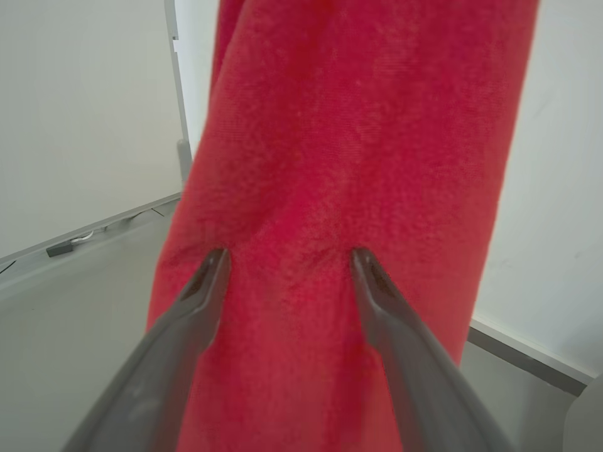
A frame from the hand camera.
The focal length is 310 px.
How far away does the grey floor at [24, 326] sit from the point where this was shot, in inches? 24.9 inches.
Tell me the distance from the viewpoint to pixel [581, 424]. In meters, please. I'd estimate 0.356 meters.
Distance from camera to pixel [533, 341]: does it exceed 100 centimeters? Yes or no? No.
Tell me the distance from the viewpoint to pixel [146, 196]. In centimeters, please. I'd say 90.2 centimeters.
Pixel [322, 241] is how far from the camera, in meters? Around 0.113 meters.
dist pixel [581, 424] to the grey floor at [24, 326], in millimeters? About 1025 millimeters.
